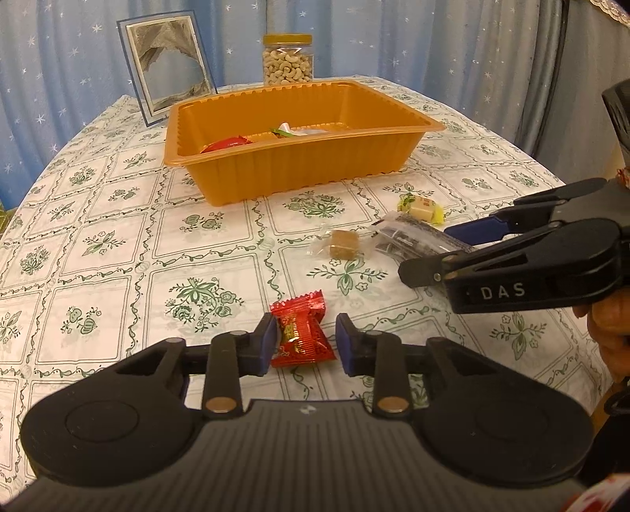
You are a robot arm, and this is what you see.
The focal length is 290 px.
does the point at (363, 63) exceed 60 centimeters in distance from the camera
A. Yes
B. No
A
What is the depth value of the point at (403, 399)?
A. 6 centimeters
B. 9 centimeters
A
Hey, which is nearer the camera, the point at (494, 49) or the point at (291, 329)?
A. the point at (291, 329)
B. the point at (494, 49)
A
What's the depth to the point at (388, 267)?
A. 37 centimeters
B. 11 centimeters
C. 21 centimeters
C
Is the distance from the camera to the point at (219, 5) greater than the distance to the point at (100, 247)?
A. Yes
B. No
A
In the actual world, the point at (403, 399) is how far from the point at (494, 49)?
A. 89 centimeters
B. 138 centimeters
B
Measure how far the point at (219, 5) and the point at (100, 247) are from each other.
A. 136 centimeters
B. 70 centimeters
B
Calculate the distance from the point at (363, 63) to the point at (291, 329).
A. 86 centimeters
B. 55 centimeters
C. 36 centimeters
A
